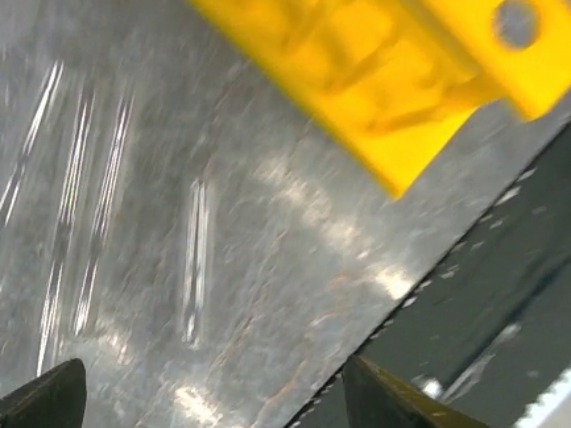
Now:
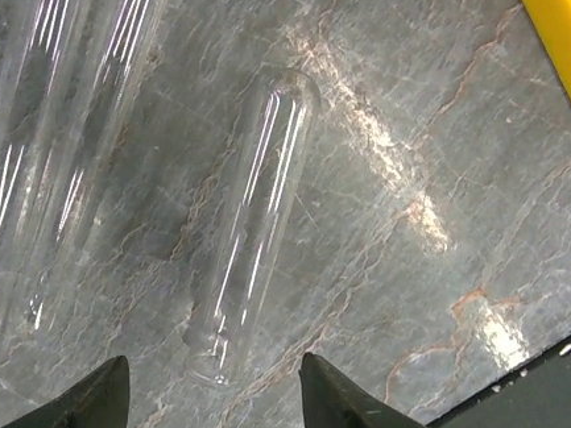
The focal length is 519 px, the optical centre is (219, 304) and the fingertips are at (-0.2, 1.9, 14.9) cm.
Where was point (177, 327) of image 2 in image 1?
[164, 326]
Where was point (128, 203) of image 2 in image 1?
[125, 255]
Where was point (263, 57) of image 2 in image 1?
[184, 167]
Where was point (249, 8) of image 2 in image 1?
[173, 145]
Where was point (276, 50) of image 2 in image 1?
[190, 163]
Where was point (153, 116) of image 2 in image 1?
[132, 206]
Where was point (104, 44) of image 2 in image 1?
[102, 175]
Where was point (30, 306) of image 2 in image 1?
[76, 325]
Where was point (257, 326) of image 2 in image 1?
[211, 318]
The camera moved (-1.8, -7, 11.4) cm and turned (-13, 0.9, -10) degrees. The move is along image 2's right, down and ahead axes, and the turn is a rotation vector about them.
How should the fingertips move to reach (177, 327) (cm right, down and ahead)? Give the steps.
In image 1: (164, 326)
Lens distortion: small
With the camera's turn undone = (164, 326) rotated by (13, -0.9, 10) degrees = (162, 197)
Shift in y = 197 − 327 = -130 px
Pixels from centre = 197 − 304 = -107 px
Depth = (focal length × move down − pixels from centre × move ahead) ÷ shift = (519 × (-7) − (-107) × 11.4) ÷ (-130) = (-3633 − (-1219.8)) ÷ (-130) = -2413.2 ÷ (-130) = 18.6 cm
Right of the camera = (x − centre x) × depth ÷ focal length = (177 − 219) × 18.6 ÷ 519 = -1.5 cm
Down from the camera = (y − centre y) × depth ÷ focal length = (327 − 304) × 18.6 ÷ 519 = 0.8 cm
From the fingertips = (right, down, depth) − fingertips = (-1.5, 0.8, 18.6) − (-0.2, 1.9, 14.9) = (-1.3, -1.1, 3.7) cm
Would the fingertips close on that exact spot? no
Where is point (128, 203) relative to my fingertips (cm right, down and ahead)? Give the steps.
In image 1: (125, 255)
Lens distortion: small
With the camera's turn undone = (125, 255) rotated by (13, -0.9, 10) degrees = (133, 114)
Shift in y = 114 − 203 = -89 px
Pixels from centre = 114 − 304 = -190 px
Depth = (focal length × move down − pixels from centre × move ahead) ÷ shift = (519 × (-7) − (-190) × 11.4) ÷ (-89) = (-3633 − (-2166)) ÷ (-89) = -1467 ÷ (-89) = 16.5 cm
Right of the camera = (x − centre x) × depth ÷ focal length = (128 − 219) × 16.5 ÷ 519 = -2.9 cm
Down from the camera = (y − centre y) × depth ÷ focal length = (203 − 304) × 16.5 ÷ 519 = -3.2 cm
From the fingertips = (right, down, depth) − fingertips = (-2.9, -3.2, 16.5) − (-0.2, 1.9, 14.9) = (-2.7, -5.1, 1.6) cm
Would the fingertips close on that exact spot? no
